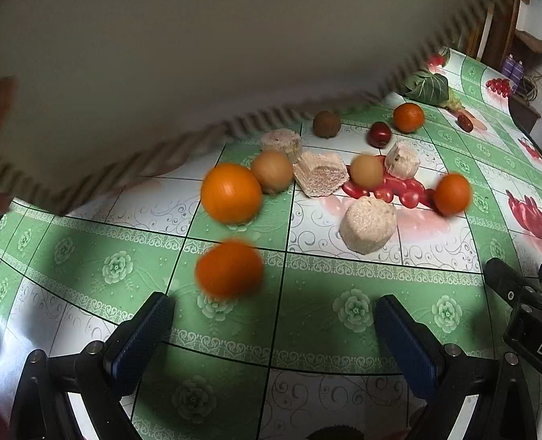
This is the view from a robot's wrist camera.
Prompt: Is the spot at pixel (132, 347) nearer to the camera than the kiwi at (327, 123), or the other way round?
Response: the spot at pixel (132, 347)

Prompt: At what distance from the camera does the spot at pixel (351, 339) appear?
Response: 10.3 cm

Prompt: At what distance from the camera does the spot at pixel (108, 302) appear?
Response: 11.1 cm

Prompt: Distance of the red date at (378, 133) from the lens?
Response: 18.3 cm

